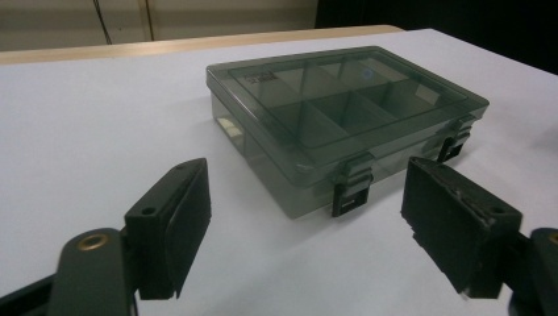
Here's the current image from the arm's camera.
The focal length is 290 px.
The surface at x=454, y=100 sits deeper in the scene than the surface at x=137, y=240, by 18.3 cm.
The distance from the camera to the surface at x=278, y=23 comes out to 163.3 cm.
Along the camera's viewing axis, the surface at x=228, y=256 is 15.4 cm out.
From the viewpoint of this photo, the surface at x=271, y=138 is 16.5 cm away.
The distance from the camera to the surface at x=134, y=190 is 18.0 cm.
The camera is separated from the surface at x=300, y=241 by 16.6 cm.
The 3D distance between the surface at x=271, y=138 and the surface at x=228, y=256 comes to 6.9 cm.
